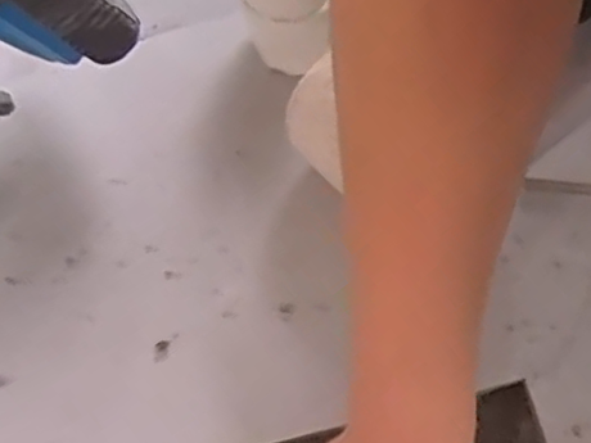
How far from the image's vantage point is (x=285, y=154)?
43.6 centimetres

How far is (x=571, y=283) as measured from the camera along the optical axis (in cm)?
38.1

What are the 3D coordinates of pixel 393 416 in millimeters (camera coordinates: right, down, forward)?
(34, 67, 270)

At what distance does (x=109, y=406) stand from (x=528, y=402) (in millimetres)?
202

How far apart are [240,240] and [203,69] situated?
0.117 m

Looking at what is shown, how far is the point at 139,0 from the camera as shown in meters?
0.505

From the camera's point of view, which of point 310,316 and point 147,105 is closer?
point 310,316

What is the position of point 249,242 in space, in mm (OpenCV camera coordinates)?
(-23, 11, 420)

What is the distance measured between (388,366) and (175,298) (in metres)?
0.171

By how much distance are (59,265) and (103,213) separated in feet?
0.115

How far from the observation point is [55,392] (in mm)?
402

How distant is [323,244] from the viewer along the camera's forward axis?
412 millimetres

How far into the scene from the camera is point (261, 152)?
441mm

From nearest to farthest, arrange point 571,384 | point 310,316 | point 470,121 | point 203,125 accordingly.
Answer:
point 470,121 → point 571,384 → point 310,316 → point 203,125

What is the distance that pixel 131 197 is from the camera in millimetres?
444

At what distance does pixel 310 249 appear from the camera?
0.412 metres

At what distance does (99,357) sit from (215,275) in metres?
0.069

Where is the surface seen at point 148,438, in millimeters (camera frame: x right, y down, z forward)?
(-69, 103, 385)

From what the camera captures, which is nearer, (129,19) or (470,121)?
(470,121)

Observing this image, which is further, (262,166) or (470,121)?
(262,166)

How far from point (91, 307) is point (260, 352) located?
0.092 meters

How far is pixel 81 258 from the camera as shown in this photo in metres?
0.430

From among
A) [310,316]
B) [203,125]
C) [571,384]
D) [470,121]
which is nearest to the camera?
[470,121]
